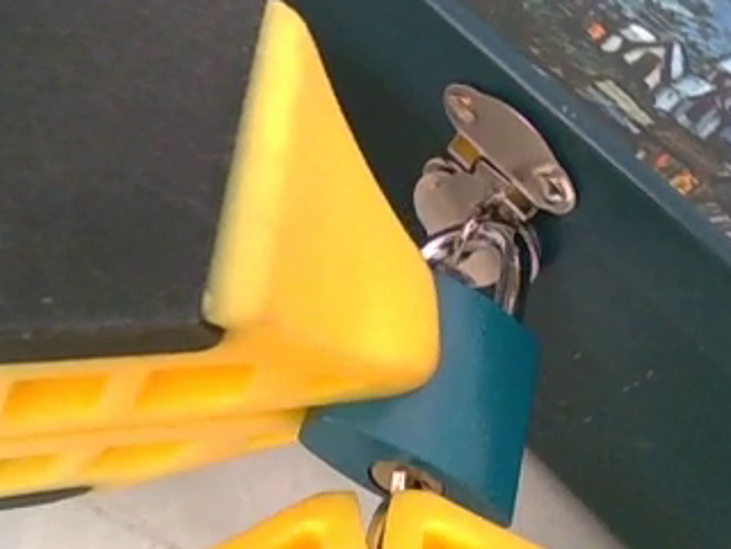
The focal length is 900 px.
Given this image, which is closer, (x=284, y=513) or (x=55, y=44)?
(x=55, y=44)

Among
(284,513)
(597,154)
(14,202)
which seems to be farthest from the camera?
(597,154)

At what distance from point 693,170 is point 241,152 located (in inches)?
2.53

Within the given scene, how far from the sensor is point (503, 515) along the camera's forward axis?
98 millimetres

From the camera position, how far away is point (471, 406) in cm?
9.8

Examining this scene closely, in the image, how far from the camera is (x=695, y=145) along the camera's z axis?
0.369 ft

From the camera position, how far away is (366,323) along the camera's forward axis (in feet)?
0.274

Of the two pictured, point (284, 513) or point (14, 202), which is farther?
point (284, 513)

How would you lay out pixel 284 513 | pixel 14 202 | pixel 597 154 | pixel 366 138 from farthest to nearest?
1. pixel 366 138
2. pixel 597 154
3. pixel 284 513
4. pixel 14 202

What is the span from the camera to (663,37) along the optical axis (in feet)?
0.395

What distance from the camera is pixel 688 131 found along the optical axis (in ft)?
0.373

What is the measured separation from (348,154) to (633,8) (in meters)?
0.059

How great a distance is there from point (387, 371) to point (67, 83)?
40 mm

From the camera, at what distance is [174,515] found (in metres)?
0.157

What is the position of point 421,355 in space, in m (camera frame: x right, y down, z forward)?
(0.006, 0.008, 0.093)

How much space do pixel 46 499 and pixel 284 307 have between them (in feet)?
0.151

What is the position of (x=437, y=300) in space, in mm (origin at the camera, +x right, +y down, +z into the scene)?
(8, 3, 101)

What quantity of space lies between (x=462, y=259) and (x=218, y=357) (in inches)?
2.26

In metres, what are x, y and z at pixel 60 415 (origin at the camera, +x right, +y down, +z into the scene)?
(-0.025, 0.011, 0.074)

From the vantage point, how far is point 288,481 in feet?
0.533

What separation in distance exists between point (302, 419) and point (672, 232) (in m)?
0.050

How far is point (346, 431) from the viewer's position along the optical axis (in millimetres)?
94

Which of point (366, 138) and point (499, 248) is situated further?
point (366, 138)
